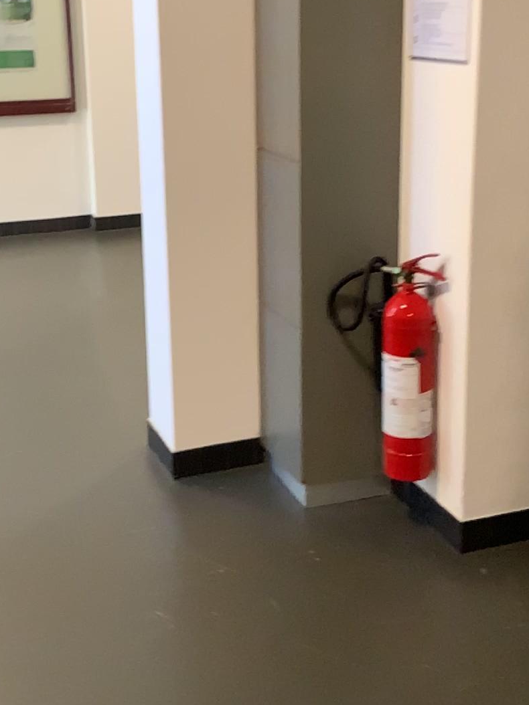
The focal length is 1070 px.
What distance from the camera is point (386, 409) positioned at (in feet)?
10.1

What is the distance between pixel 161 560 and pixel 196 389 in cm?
63

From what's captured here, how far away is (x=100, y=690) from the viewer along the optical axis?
254 cm

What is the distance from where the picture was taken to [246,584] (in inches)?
117

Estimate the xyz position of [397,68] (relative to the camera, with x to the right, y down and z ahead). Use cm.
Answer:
(37, -80, 296)

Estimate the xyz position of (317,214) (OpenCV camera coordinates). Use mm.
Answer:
(152, -402, 3085)

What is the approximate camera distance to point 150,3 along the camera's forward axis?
10.3 feet

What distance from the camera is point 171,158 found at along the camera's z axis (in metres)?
3.25

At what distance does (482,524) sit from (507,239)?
0.84 meters

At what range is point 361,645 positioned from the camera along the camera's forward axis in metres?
2.71

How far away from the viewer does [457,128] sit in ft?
9.09

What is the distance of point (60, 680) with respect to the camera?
2.57 metres

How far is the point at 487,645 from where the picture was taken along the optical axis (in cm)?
271

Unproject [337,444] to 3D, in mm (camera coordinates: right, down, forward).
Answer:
(220, 280, 3318)
